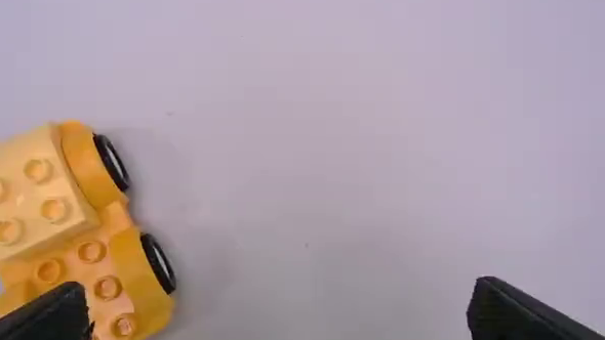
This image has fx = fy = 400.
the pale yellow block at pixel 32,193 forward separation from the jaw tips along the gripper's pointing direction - 5.3 cm
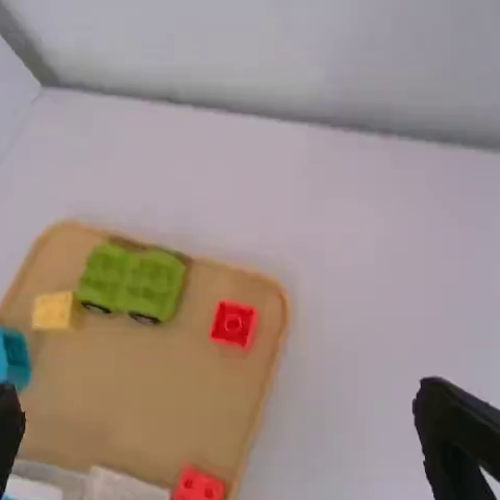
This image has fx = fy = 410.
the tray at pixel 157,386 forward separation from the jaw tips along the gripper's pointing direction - 18.7 cm
